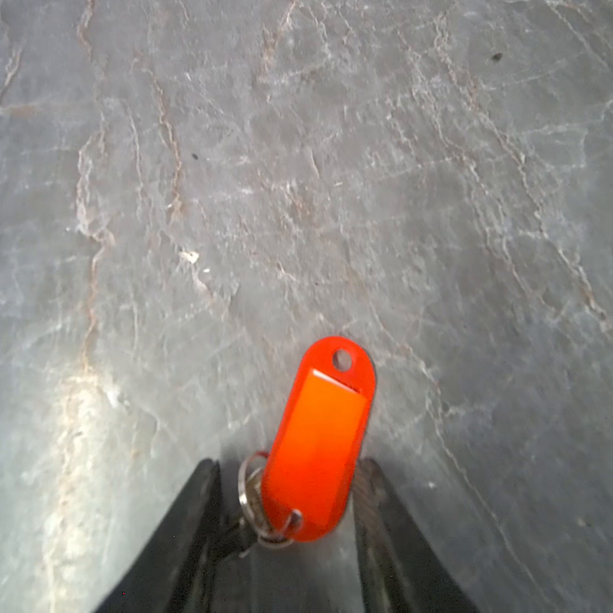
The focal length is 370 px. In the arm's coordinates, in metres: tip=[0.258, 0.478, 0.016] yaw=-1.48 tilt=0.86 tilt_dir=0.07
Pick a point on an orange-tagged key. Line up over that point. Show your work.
Orange-tagged key: at (312, 459)
Spot straight below the gripper: (281, 480)
Offset right in the image: about 0.008 m
Offset up in the image: about 0.004 m
Image right, in the arm's axes = (cos(yaw), sin(yaw)) = (cos(-1.48), sin(-1.48)) = (0.091, -0.996)
Image up, in the arm's axes = (-sin(yaw), cos(yaw)) = (0.996, 0.091)
Move = offset right * image right + offset up * image up = 0.008 * (0.091, -0.996) + 0.004 * (0.996, 0.091) = (0.005, -0.008) m
New position = tip + move = (0.258, 0.478) + (0.005, -0.008) = (0.263, 0.470) m
Distance to move = sqrt(0.005^2 + (-0.008)^2) = 0.009 m
Lined up already (within 0.02 m)? 0.009 < 0.02, so yes
